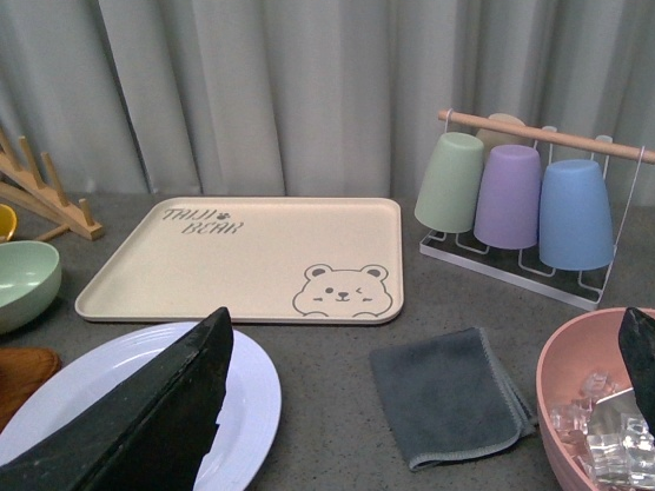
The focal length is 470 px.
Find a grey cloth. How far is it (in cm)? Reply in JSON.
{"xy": [454, 405], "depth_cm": 41.9}
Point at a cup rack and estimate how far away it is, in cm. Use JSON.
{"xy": [520, 267], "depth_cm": 59.6}
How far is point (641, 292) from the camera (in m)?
0.569
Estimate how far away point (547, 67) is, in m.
0.708
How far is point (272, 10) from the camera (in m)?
0.647
